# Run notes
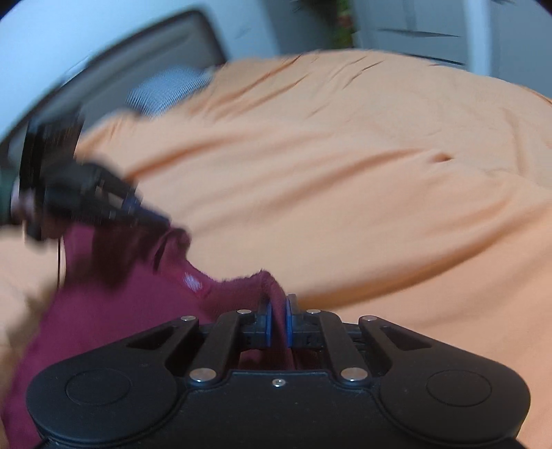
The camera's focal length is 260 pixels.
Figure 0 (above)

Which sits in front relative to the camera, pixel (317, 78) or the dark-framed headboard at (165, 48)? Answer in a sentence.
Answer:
That would be pixel (317, 78).
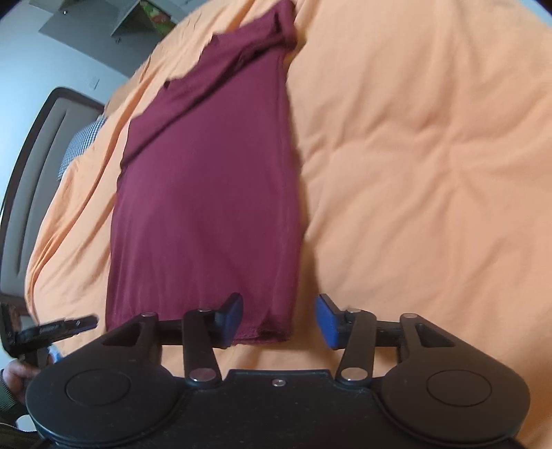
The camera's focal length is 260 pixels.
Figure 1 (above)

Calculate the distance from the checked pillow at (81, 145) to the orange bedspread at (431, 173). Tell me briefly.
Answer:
Roughly 1896 millimetres in a straight line.
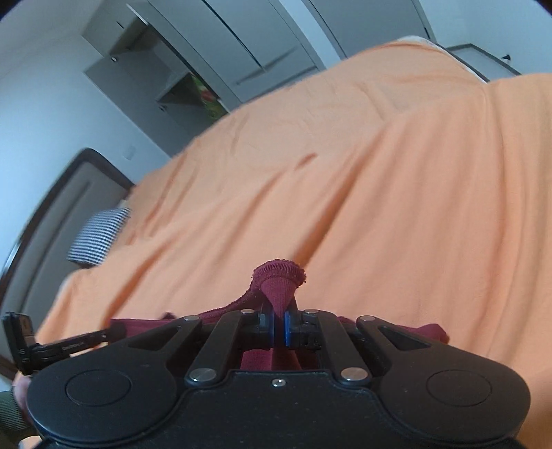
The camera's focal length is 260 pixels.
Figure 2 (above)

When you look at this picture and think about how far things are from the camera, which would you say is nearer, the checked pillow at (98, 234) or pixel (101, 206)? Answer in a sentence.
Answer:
I'd say the checked pillow at (98, 234).
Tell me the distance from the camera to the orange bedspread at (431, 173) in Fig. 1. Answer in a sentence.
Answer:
I'd say 153 millimetres.
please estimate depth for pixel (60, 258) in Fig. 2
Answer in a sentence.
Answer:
It's about 1205 millimetres away.
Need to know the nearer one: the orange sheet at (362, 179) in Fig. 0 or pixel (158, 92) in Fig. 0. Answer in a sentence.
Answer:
That would be the orange sheet at (362, 179) in Fig. 0.
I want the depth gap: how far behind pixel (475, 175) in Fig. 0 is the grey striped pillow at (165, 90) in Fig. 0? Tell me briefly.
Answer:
About 966 millimetres.
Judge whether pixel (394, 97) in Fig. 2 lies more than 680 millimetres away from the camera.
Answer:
No.
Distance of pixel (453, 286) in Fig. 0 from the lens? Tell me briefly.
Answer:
Estimated at 141 millimetres.
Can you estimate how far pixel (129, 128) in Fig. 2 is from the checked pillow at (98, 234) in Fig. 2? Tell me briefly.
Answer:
~1247 millimetres
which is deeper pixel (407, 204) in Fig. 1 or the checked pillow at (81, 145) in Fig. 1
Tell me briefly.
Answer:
the checked pillow at (81, 145) in Fig. 1
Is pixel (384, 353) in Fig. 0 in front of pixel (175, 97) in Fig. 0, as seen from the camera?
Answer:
Yes.
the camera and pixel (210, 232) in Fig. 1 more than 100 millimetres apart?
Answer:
Yes.
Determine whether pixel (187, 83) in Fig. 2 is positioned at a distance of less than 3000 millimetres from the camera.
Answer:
Yes.
